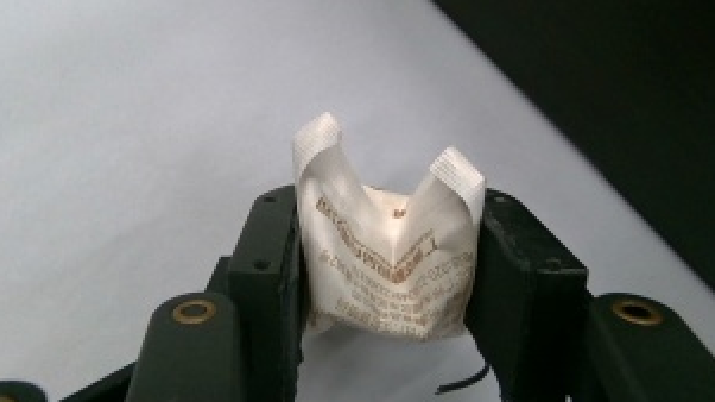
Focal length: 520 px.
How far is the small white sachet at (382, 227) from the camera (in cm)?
8.6
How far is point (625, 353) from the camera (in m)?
0.061
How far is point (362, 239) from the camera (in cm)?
8.8
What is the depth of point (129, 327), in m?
0.115
